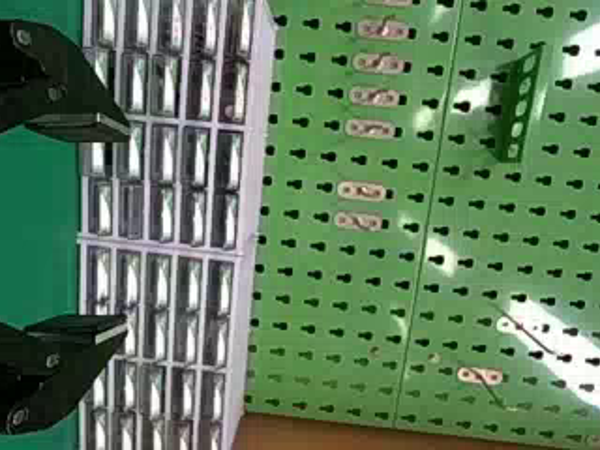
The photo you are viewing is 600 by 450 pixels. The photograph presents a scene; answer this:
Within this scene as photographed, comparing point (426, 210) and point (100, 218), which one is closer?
point (100, 218)

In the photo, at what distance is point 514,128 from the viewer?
67.3cm

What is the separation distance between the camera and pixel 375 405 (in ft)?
2.659

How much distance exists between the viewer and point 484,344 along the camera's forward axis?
77.8cm

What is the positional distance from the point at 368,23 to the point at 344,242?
39.1 centimetres

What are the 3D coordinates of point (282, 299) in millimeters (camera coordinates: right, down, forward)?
(-36, 149, 814)

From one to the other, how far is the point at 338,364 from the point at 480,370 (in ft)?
0.920

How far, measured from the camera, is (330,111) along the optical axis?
723 mm

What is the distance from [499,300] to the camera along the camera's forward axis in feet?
2.505

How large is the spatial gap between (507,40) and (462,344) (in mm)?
564

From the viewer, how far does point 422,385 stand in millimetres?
798

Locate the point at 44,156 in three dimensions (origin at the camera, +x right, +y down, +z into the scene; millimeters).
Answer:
(-319, -85, 502)

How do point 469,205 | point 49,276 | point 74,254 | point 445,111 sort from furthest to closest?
point 469,205, point 445,111, point 74,254, point 49,276

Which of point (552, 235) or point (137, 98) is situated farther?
point (552, 235)

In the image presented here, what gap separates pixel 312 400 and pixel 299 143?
1.677 feet

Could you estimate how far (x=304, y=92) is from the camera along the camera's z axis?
75.1cm

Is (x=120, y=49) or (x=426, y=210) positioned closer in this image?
(x=120, y=49)

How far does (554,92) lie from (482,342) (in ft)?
1.555

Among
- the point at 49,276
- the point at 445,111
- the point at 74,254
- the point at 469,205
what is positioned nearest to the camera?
the point at 49,276

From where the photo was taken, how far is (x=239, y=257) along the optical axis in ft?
1.956

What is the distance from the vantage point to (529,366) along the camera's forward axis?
2.564ft

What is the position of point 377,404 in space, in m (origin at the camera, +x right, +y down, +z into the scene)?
(0.157, 0.362, 0.810)

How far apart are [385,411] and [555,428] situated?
343 mm
